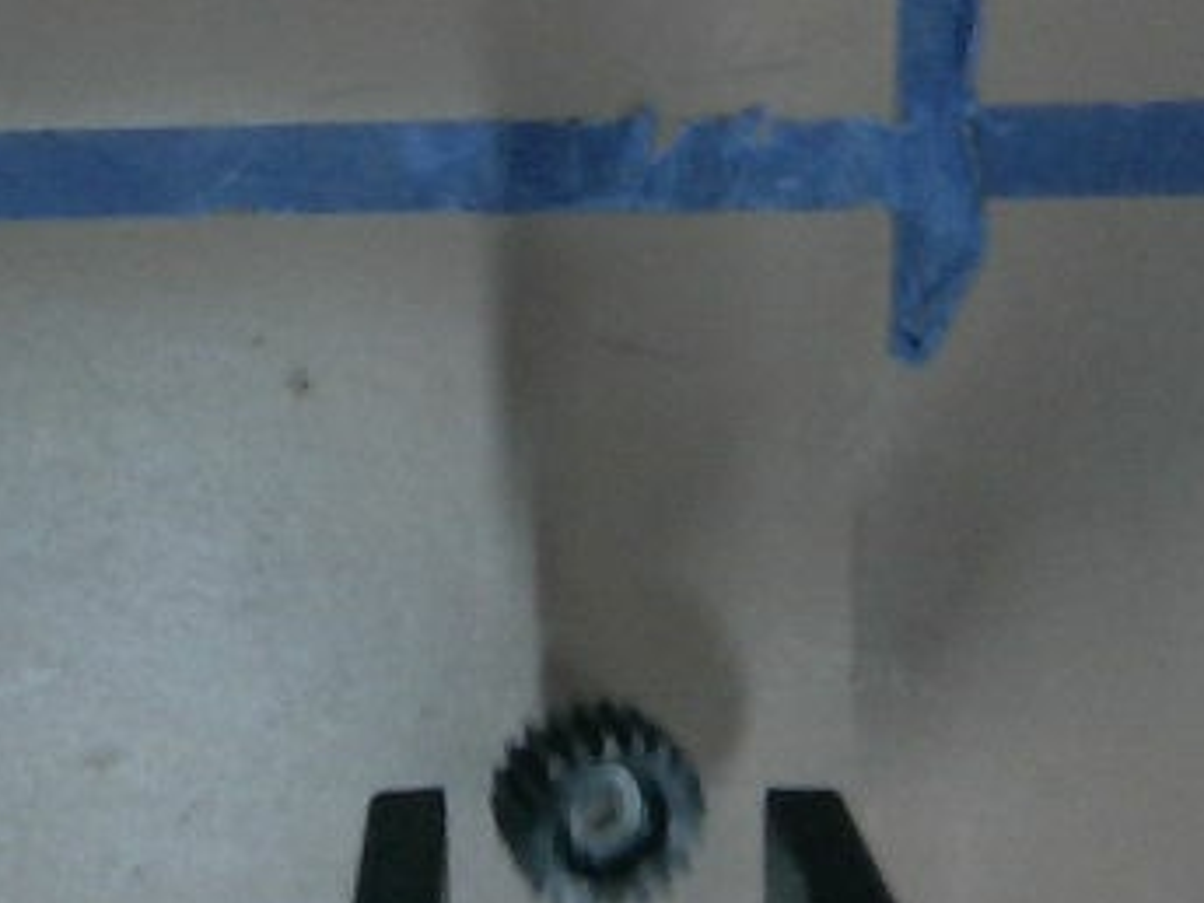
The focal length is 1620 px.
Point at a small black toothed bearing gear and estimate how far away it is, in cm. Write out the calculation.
Pixel: (596, 796)
Edge pixels: (533, 730), (661, 883)
Span in the image = √((661 - 533)² + (883 - 730)²) = 199 px
Physical span ≈ 2.2 cm
Depth = focal length · physical span / span in the image = 1620 · 2.2 / 199 = 17.9 cm
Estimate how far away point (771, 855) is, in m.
0.152
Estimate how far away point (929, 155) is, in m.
0.173
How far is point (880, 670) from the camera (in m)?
0.183
